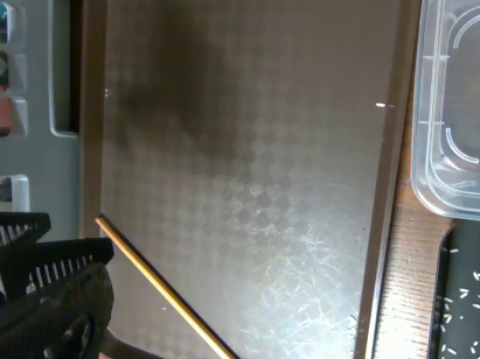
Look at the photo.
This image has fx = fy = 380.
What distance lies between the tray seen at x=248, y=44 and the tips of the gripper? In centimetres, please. 25.6 centimetres.
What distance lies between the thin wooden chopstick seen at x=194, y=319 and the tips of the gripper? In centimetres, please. 30.4 centimetres.
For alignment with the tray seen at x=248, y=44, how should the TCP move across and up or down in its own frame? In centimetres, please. Left: 3.9 centimetres / up: 2.7 centimetres.
